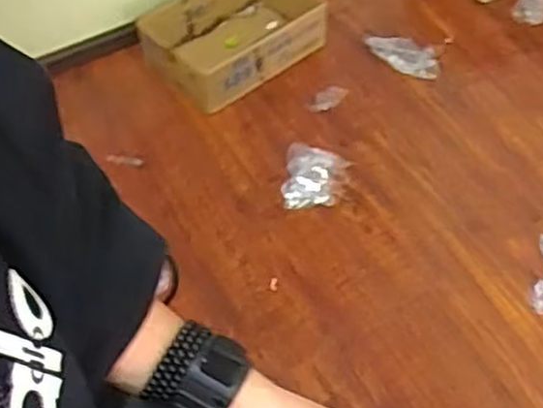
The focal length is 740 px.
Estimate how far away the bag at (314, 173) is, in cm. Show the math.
Edge pixels: (284, 179), (346, 179)
Physical size ≈ 13.8 cm
Size in the image = 346 − 284 = 62 px
Depth = focal length × physical size ÷ size in the image = 740 × 13.8 ÷ 62 = 164.7 cm
